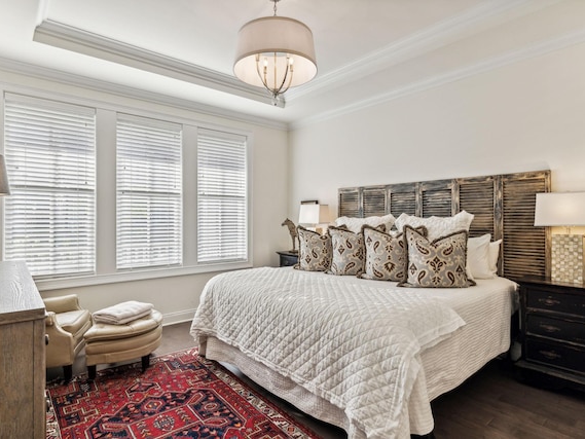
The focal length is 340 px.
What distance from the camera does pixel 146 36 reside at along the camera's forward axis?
2904 mm

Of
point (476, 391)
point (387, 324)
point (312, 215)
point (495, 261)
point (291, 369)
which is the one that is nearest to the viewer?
point (387, 324)

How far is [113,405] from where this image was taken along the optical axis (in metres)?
2.25

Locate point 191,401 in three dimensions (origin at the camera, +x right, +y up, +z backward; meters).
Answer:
(-0.70, -1.26, -2.32)

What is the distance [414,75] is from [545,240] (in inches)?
77.2

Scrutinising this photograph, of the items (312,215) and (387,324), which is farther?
(312,215)

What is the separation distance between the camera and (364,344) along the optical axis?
1744mm

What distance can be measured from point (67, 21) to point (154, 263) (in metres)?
2.53

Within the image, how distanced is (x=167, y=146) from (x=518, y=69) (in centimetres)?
373

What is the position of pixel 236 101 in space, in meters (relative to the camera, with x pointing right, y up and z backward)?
(-0.70, 1.47, -4.21)

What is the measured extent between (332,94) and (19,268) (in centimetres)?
344

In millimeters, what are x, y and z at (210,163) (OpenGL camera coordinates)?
(-1108, 744, -4512)

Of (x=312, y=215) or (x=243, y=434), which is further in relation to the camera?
(x=312, y=215)

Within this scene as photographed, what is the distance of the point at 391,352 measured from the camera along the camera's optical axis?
5.45 ft

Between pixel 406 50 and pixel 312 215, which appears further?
pixel 312 215

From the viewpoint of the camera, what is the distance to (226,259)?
468cm

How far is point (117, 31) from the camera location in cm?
282

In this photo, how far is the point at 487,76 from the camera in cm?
330

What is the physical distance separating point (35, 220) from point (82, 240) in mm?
454

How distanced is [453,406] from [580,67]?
2.81m

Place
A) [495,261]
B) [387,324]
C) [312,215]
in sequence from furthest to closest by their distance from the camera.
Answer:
[312,215] > [495,261] > [387,324]

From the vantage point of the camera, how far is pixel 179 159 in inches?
166

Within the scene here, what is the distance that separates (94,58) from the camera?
9.77 feet
